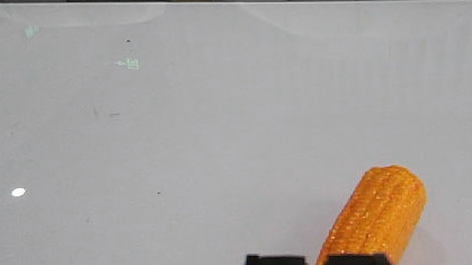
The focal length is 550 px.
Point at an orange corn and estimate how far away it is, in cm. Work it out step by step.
Pixel: (379, 212)
Edges: (337, 218), (405, 251)
Size in the image = √((405 − 337)² + (251 − 218)²) = 76 px
Physical size ≈ 4.6 cm
Depth = focal length × physical size ÷ size in the image = 550 × 4.6 ÷ 76 = 33.3 cm
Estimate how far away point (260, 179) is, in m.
0.45
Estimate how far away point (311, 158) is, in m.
0.47
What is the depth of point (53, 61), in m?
0.68
